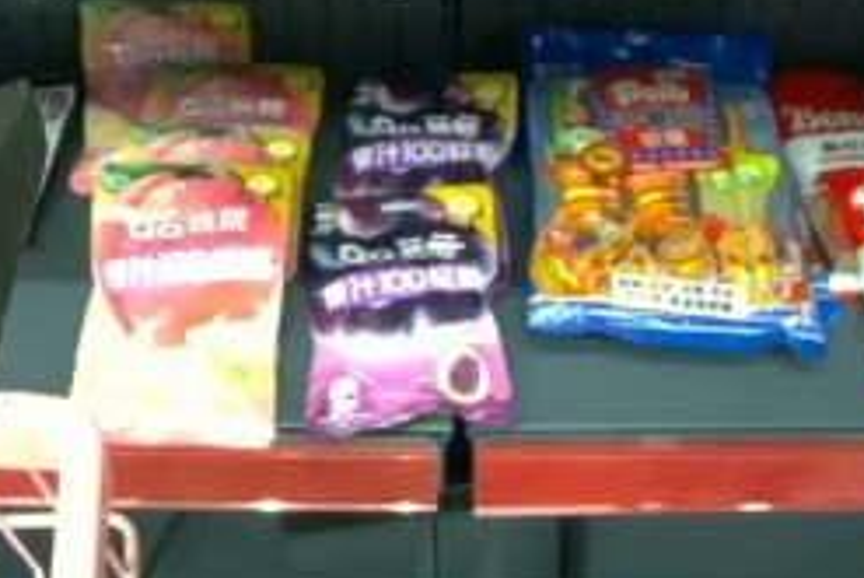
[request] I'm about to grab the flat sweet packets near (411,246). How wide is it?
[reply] About 9.8 cm across.
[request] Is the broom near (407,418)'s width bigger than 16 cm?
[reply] I can't tell, because I don't see any broom.
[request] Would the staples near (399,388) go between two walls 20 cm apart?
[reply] I don't see any staples in this image.
